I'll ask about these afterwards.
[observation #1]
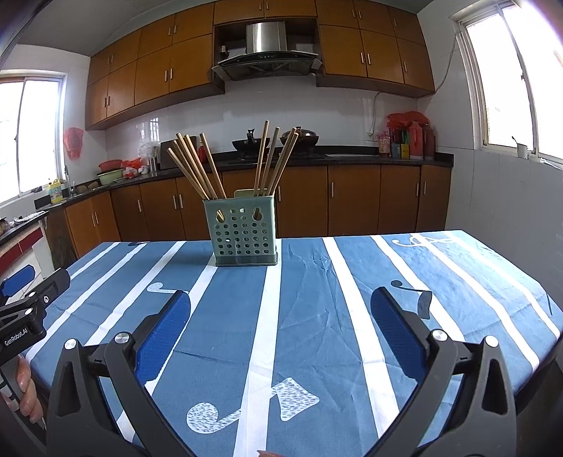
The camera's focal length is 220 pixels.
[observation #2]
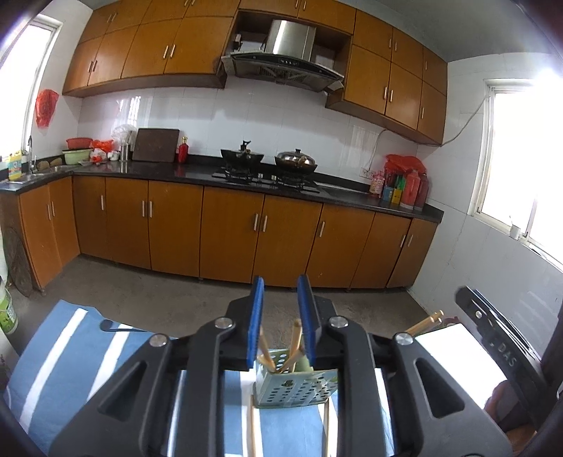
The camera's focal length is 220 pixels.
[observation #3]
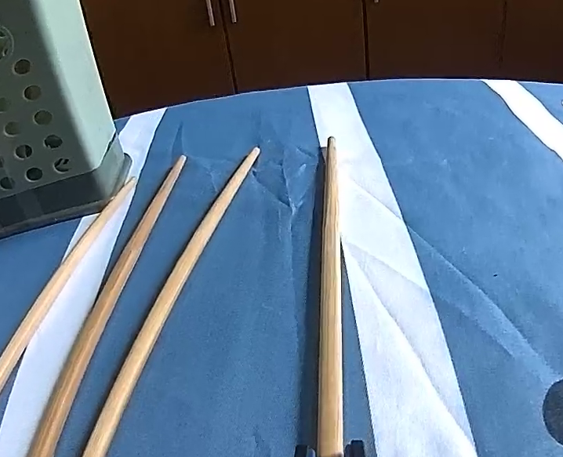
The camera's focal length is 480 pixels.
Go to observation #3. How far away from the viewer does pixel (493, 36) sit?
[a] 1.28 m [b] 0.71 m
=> a
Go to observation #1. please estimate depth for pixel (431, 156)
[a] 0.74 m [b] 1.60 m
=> b
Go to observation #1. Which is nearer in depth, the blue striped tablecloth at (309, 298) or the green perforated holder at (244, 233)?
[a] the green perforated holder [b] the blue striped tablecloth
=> b
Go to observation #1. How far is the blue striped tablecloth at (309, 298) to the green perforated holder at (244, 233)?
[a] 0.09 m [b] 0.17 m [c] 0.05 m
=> b
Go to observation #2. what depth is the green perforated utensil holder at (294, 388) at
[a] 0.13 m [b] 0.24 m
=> b
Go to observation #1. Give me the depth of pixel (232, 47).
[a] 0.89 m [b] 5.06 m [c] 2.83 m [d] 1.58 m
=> d
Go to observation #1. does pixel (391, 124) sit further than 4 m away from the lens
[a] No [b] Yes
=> a
